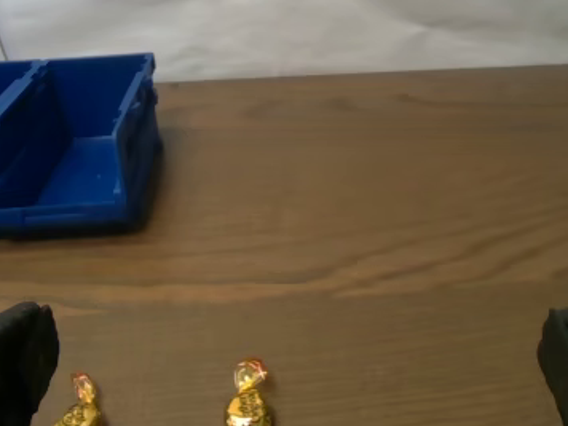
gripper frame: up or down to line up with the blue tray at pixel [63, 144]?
down
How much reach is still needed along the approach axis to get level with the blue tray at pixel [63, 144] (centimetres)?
34.3
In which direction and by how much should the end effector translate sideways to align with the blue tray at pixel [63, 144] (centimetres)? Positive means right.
-22.6
